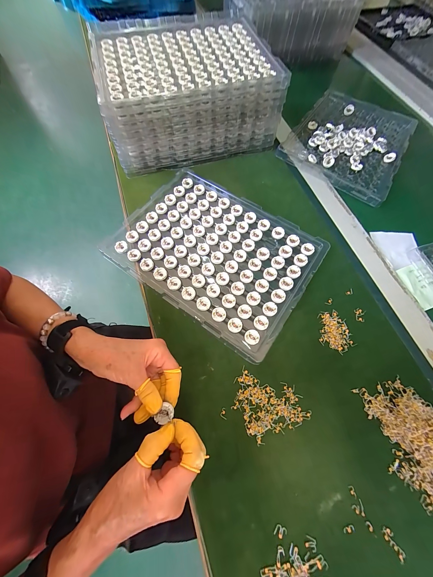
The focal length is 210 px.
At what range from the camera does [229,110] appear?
0.409 meters

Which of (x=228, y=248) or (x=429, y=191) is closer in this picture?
(x=228, y=248)

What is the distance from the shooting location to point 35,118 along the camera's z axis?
1.669 m

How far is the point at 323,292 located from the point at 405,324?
0.455 feet

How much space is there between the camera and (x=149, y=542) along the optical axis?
1.324 ft

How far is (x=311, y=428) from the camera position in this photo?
29.5 cm

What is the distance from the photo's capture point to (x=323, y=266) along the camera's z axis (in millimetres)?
376

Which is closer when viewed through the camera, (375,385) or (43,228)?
(375,385)

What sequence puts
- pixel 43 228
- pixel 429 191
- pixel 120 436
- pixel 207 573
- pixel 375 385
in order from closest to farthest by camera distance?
pixel 207 573
pixel 375 385
pixel 120 436
pixel 429 191
pixel 43 228

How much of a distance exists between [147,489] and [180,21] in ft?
2.684

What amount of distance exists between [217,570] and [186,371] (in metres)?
0.217

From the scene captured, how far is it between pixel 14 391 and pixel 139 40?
62.7 cm

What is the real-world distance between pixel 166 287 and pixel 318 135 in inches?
19.94

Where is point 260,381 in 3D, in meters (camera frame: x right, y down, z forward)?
(0.066, 0.140, 0.317)

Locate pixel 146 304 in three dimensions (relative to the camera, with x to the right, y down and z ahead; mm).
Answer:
(-120, 27, 365)

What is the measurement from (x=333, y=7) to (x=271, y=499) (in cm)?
111.4

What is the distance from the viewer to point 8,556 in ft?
0.686

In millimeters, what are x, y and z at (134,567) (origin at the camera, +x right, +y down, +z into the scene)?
(-292, 998, 756)

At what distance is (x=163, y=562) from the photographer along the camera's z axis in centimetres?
76.9

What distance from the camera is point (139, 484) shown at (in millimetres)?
201

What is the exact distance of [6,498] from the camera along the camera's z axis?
19.3 centimetres

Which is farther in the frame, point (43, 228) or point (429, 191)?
point (43, 228)

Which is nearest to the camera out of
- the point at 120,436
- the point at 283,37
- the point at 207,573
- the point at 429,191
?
the point at 207,573
